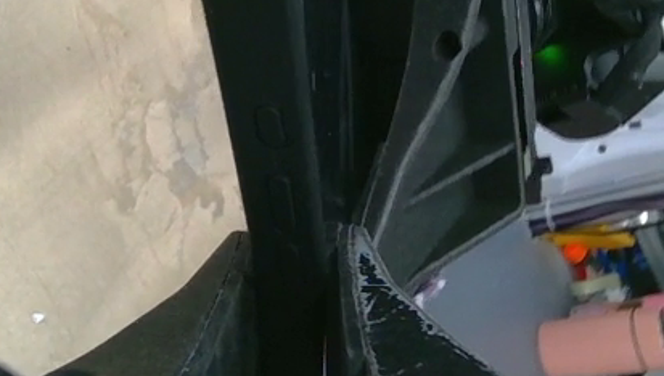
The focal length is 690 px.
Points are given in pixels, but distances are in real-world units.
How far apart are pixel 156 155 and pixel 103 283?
0.083 metres

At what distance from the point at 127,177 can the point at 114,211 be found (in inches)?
0.88

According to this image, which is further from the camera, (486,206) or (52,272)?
(52,272)

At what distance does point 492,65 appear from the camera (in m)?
0.202

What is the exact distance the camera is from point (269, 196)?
0.102 metres

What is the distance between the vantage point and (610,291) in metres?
0.958

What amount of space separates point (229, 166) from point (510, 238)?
44.5 cm

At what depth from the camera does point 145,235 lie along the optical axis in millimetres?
386

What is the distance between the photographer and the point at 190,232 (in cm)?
41.4

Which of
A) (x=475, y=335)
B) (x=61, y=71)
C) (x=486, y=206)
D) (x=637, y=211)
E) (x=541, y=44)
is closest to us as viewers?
(x=486, y=206)

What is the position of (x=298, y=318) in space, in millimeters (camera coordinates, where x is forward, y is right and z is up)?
(112, -5, -21)

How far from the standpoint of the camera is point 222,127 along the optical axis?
1.500ft

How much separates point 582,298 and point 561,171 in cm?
52.6

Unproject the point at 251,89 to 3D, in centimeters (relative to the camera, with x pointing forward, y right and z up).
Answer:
(9.2, -1.1, 1.3)

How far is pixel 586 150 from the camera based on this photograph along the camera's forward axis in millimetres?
455

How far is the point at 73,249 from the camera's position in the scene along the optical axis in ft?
1.137

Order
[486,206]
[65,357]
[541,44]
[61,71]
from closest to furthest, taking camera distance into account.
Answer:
[486,206], [541,44], [65,357], [61,71]

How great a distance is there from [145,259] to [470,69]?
0.241 m

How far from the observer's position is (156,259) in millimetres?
389

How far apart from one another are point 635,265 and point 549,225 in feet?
1.952

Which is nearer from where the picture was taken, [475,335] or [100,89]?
[100,89]

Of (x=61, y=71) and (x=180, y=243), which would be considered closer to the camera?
(x=61, y=71)

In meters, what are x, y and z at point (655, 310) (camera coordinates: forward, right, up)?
(0.734, 0.339, -0.128)
